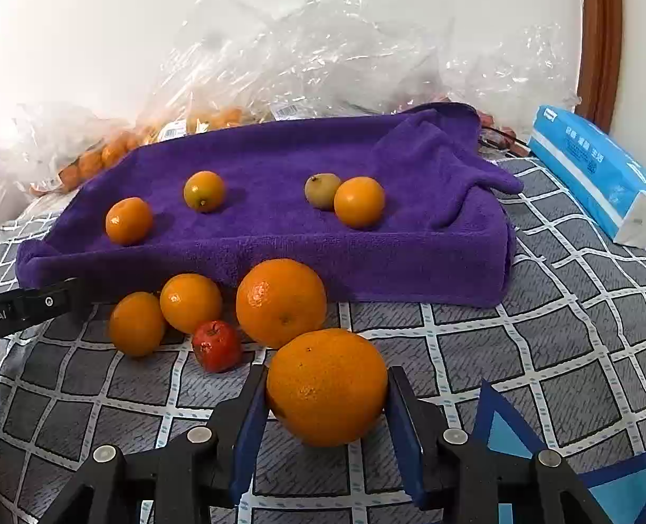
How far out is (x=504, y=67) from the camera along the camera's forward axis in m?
0.328

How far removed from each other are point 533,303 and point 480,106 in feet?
1.021

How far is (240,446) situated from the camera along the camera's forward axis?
7.0 cm

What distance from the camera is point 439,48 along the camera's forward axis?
0.854ft

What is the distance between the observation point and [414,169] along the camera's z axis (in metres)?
0.248

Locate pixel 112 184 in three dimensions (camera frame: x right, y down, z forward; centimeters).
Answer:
(-21.6, -8.5, 28.0)

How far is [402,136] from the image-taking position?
27.9 centimetres

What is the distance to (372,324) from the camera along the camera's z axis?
15.7cm

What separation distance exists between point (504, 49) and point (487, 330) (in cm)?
42.4

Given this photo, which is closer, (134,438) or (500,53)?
(134,438)

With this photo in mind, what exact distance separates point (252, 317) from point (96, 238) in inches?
8.08

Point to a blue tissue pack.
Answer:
[601,180]

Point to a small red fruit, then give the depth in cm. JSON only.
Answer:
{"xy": [217, 346], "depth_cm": 13.7}

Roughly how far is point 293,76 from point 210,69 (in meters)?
0.121

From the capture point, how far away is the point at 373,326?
0.512 feet

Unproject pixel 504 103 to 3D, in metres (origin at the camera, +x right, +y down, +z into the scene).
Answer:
(0.230, -0.211, 0.338)

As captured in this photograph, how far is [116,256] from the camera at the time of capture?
0.165m

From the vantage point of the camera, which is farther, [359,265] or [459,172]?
[459,172]

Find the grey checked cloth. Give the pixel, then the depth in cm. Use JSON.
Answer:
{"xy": [585, 332], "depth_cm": 12.3}

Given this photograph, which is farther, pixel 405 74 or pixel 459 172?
pixel 405 74
